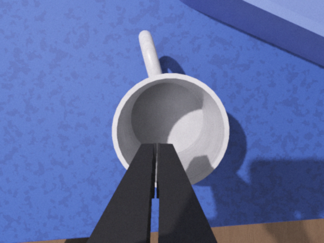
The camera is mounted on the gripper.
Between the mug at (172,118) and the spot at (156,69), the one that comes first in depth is the spot at (156,69).
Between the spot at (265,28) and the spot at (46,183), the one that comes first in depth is the spot at (265,28).
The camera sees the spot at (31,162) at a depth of 0.243 metres.
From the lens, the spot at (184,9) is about 0.225 metres away.
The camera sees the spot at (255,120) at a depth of 0.239 metres.
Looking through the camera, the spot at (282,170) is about 0.246 metres away.
